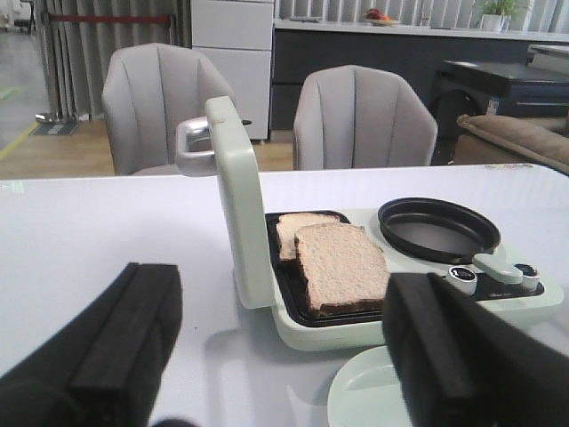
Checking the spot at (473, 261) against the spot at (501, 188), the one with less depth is the spot at (473, 261).
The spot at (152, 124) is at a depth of 66 inches.
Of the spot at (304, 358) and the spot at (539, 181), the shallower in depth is the spot at (304, 358).
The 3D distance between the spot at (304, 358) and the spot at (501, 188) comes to 28 inches.
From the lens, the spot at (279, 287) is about 19 inches away.
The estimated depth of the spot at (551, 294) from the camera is 20 inches.
